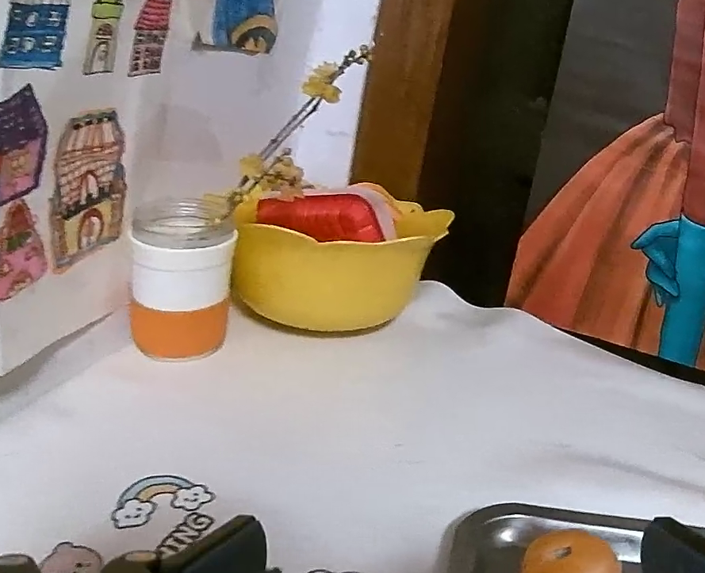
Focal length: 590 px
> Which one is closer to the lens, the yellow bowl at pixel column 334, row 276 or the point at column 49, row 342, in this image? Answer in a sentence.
Between the yellow bowl at pixel column 334, row 276 and the point at column 49, row 342, the one closer to the camera is the point at column 49, row 342.
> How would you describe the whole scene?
A white cloth with cartoon prints covers a surface holding a yellow bowl with something shiny and red in it, a jar wrapped in white and orange, and a metal tray with a round orange item. Drawings of colorful houses hang on the left, and a picture of a figure in an orange skirt and blue glove is on the right. Dark gripper fingers show along the bottom edge.
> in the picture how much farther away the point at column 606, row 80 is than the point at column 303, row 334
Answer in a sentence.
Measured from the camera, the point at column 606, row 80 sits behind the point at column 303, row 334 by 20.3 centimeters.
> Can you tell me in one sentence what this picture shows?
A table covered in white cloth holds a yellow bowl, a jar with a white and orange band, and a metal tray with a round orange item, with colorful drawings behind.
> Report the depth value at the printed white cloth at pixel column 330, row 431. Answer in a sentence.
From the viewpoint of this photo, the printed white cloth at pixel column 330, row 431 is 37.4 centimeters away.
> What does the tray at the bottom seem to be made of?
Shiny metal
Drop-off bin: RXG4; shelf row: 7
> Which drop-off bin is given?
RXG4
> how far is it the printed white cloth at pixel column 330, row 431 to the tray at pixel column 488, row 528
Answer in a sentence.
Between the printed white cloth at pixel column 330, row 431 and the tray at pixel column 488, row 528, the distance is 12.8 centimeters.
